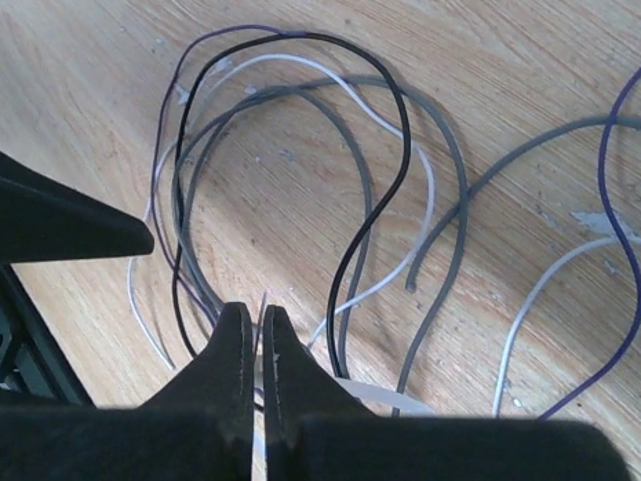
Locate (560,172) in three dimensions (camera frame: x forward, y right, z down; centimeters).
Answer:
(18.5, 7.9, -2.2)

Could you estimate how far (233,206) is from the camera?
26.0cm

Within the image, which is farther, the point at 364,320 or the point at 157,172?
the point at 157,172

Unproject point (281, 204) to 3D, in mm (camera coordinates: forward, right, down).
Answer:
(245, -18, -16)

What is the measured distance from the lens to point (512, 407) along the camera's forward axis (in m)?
0.190

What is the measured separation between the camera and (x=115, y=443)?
0.104ft

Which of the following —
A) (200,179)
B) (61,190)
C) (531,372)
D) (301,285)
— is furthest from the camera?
(200,179)

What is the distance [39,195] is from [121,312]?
0.161 metres

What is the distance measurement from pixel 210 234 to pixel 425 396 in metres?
0.128

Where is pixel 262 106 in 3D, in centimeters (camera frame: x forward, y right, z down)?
(25.2, -2.7, -6.2)

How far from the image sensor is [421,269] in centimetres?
20.9

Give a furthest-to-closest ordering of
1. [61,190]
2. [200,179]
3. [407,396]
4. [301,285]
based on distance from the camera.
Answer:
1. [200,179]
2. [301,285]
3. [407,396]
4. [61,190]

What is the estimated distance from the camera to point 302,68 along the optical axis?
0.791 ft

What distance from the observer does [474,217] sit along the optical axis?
19.9 centimetres

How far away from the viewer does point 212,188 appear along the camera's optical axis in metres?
0.267

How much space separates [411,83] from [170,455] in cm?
20.1

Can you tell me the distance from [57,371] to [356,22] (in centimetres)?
27.3

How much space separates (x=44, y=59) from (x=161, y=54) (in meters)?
0.121

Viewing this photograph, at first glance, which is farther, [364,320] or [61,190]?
[364,320]

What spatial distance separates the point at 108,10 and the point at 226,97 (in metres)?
0.119

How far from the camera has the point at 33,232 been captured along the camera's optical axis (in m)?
0.167

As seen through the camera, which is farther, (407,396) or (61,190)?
(407,396)

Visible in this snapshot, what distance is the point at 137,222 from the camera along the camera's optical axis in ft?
0.565
